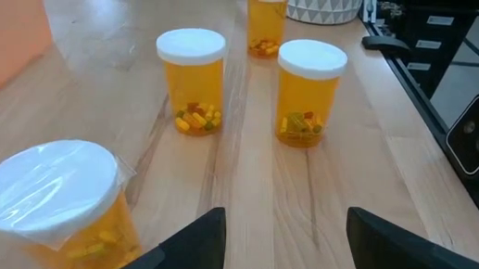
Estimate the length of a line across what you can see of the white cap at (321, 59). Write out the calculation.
Physical size ≈ 4.4 cm
Edges: (278, 59), (346, 59)
Apparent size = 346 - 278 = 68 px
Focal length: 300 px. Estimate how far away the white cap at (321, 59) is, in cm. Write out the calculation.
Distance = focal length × physical size / apparent size = 300 × 4.4 / 68 = 19.4 cm
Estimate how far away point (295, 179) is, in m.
0.20
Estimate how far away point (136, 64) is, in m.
0.30
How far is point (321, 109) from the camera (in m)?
0.21
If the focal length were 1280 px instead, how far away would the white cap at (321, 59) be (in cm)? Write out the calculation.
Distance = focal length × physical size / apparent size = 1280 × 4.4 / 68 = 82.8 cm
